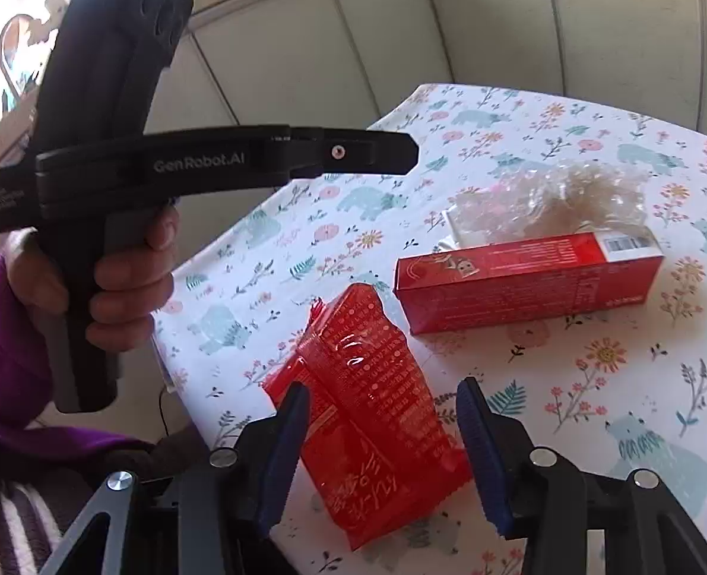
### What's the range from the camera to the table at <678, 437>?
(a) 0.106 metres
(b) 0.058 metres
(a) 0.106 metres

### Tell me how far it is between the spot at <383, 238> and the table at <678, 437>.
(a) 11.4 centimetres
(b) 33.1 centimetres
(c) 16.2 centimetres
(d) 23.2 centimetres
(d) 23.2 centimetres

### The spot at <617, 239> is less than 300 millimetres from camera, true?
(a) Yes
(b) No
(a) Yes

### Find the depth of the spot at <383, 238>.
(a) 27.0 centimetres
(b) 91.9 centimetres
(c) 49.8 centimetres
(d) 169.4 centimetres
(a) 27.0 centimetres

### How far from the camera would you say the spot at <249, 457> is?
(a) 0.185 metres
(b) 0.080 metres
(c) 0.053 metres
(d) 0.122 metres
(b) 0.080 metres

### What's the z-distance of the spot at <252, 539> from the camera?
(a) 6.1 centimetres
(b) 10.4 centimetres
(a) 6.1 centimetres

